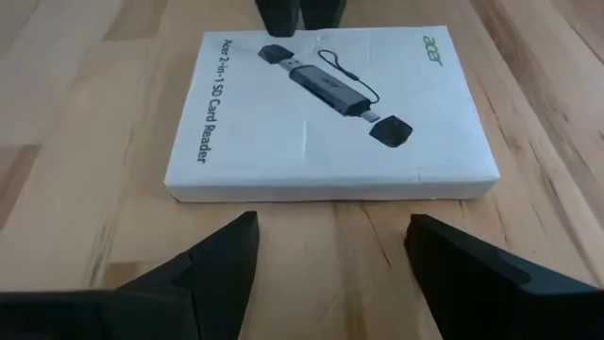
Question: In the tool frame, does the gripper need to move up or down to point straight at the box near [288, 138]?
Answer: up

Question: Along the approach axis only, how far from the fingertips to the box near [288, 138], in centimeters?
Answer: 1.0 centimeters

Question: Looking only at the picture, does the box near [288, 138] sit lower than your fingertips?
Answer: no

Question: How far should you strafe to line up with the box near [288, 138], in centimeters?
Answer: left by 1.7 centimeters

